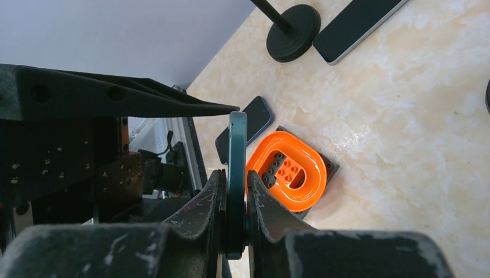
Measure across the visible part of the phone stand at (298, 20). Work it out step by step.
True size ≈ 10.0 cm
Edges: (269, 31), (319, 14)
Apparent size = √((319 − 269)² + (31 − 14)²) = 53 px
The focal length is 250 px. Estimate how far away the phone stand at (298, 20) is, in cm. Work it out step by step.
Distance = focal length × true size / apparent size = 250 × 10.0 / 53 = 47.2 cm
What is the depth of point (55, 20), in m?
0.539
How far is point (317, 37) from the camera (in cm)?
42.6
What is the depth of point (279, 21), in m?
0.442
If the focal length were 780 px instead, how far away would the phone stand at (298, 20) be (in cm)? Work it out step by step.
Distance = focal length × true size / apparent size = 780 × 10.0 / 53 = 147.2 cm
